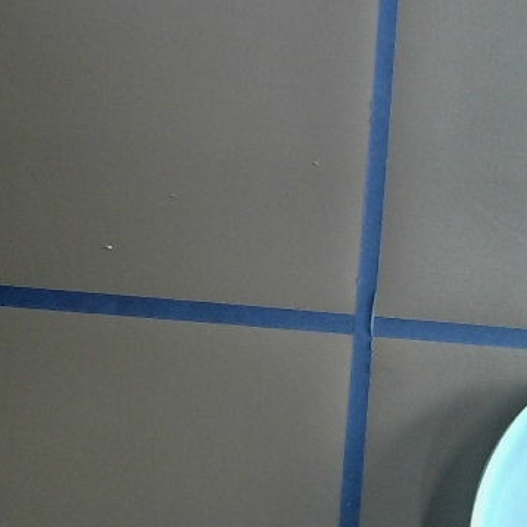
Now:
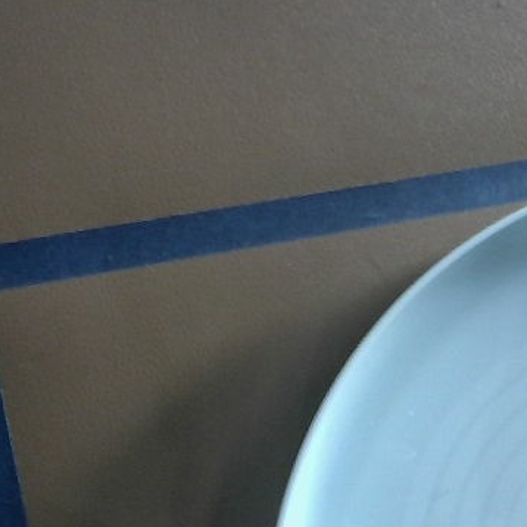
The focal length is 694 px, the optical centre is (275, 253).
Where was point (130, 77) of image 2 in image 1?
[453, 261]
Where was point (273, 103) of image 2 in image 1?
[510, 285]
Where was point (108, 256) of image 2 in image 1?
[427, 334]
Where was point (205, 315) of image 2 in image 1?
[462, 370]
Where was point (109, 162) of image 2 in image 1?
[437, 294]
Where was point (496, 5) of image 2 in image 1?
out of view
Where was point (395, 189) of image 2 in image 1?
out of view
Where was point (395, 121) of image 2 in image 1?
out of view
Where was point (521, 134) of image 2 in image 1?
out of view
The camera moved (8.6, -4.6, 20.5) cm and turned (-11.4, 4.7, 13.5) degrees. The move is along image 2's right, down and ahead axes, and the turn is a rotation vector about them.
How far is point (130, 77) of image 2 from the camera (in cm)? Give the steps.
In image 1: (453, 261)
Lens distortion: small
Corrected for the turn = (453, 261) rotated by (11.4, -4.7, -13.5) degrees = (378, 88)
Shift in x = 378 − 130 = 248 px
Pixels from centre = 378 − 275 = 103 px
Depth = (focal length × move right − pixels from centre × move ahead) ÷ shift = (694 × 8.6 − 103 × 20.5) ÷ 248 = (5968.4 − 2111.5) ÷ 248 = 3856.9 ÷ 248 = 15.6 cm
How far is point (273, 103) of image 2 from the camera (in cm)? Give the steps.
In image 1: (510, 285)
Lens distortion: small
Corrected for the turn = (510, 285) rotated by (11.4, -4.7, -13.5) degrees = (437, 99)
Shift in x = 437 − 273 = 164 px
Pixels from centre = 437 − 275 = 162 px
Depth = (focal length × move right − pixels from centre × move ahead) ÷ shift = (694 × 8.6 − 162 × 20.5) ÷ 164 = (5968.4 − 3321) ÷ 164 = 2647.4 ÷ 164 = 16.1 cm
